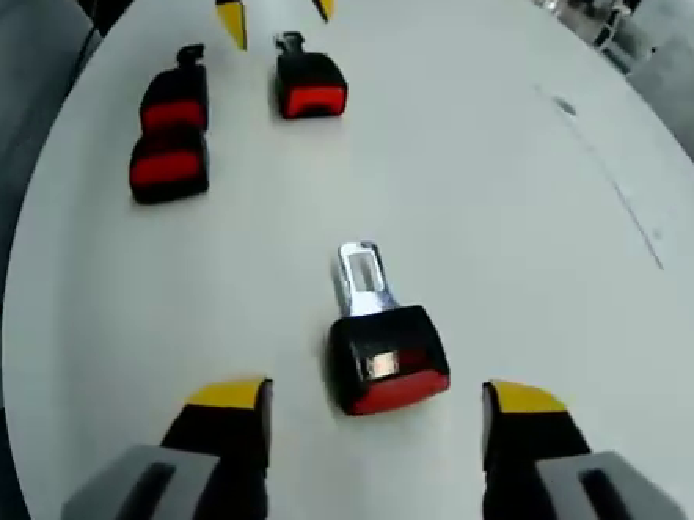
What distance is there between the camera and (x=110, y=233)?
169mm

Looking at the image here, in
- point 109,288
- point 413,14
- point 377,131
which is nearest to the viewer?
point 109,288

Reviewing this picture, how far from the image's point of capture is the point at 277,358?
15.9 centimetres

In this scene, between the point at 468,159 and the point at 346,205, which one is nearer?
the point at 346,205

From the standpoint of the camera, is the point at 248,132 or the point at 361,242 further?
the point at 248,132

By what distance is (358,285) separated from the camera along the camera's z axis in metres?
0.18

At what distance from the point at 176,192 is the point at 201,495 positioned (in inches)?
6.61

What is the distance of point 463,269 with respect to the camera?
0.20 m

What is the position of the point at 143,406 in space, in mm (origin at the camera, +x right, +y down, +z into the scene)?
(-103, 75, 133)

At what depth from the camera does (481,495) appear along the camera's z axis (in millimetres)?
137

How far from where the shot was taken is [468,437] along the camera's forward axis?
153mm

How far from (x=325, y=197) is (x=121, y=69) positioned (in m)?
0.27

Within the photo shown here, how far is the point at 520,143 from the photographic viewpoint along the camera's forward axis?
11.02 inches

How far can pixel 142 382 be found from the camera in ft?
0.45

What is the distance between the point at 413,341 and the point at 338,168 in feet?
0.43

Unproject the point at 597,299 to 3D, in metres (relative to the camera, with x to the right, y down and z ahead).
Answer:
(0.199, 0.035, 0.210)

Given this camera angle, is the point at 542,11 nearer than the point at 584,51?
No

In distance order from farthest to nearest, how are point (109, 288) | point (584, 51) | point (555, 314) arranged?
point (584, 51)
point (555, 314)
point (109, 288)

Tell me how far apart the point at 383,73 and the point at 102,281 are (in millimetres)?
299

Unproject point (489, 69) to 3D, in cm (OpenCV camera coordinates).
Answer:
(18.2, -24.3, 34.9)

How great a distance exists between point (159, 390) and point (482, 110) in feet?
1.16

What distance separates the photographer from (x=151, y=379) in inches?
5.52

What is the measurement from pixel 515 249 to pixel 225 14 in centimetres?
28.3
